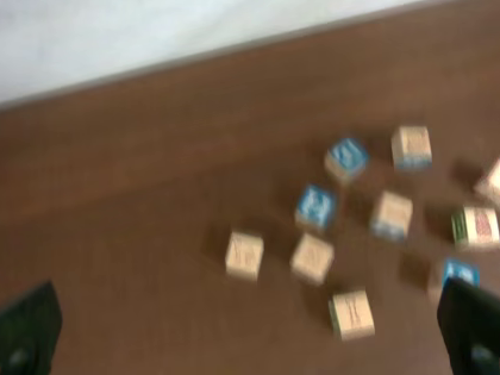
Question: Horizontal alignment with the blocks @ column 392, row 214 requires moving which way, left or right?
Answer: Right

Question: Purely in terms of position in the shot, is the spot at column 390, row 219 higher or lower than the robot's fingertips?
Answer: Higher

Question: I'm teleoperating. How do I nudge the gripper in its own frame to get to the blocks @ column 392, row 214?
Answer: 13.7 cm to the right, 13.9 cm down, 24.6 cm forward

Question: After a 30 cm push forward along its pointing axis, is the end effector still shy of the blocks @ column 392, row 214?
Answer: No

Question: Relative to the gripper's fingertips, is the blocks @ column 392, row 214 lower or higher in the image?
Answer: Higher

